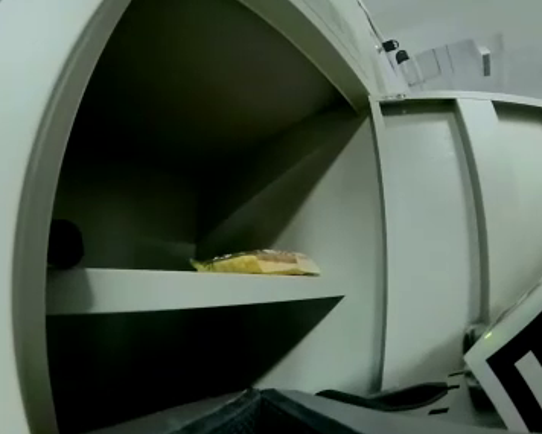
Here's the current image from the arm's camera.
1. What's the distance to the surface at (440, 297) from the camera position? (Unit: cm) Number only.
19.1
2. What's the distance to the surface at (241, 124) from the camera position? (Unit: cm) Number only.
35.3
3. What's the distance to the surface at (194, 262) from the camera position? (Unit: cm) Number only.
29.2
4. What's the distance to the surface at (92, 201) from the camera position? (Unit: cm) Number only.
36.5
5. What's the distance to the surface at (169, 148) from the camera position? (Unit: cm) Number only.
41.1
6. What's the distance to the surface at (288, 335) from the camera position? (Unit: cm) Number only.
28.0
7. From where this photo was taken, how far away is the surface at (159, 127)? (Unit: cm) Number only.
34.8
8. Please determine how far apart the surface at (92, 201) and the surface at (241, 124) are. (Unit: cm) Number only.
30.0
